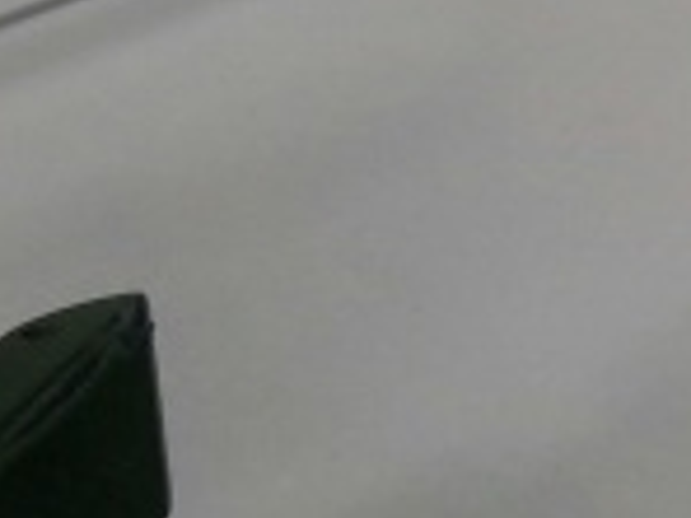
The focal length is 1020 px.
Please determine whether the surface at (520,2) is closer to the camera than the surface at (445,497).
no

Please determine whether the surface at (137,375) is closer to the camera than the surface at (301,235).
yes

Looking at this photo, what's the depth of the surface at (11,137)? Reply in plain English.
The surface at (11,137) has a depth from the camera of 17.9 centimetres.

